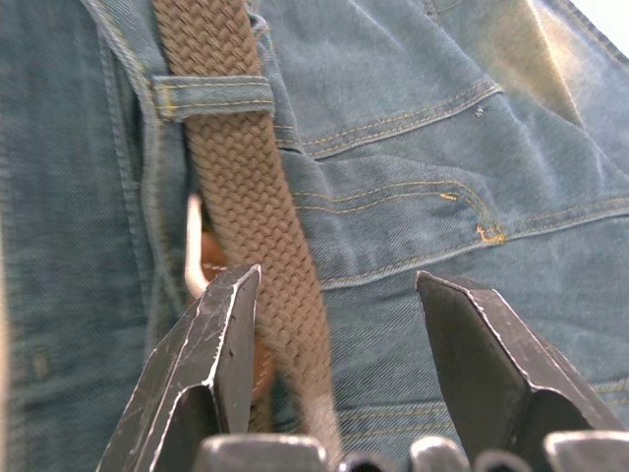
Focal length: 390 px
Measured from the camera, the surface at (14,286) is 12.6 cm away.
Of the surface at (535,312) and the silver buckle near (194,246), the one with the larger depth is the surface at (535,312).
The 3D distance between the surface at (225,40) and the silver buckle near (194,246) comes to 7.7 cm.
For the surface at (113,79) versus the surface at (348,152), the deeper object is the surface at (348,152).
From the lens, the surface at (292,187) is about 16.4 cm away.
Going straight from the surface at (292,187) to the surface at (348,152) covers 3.9 cm.
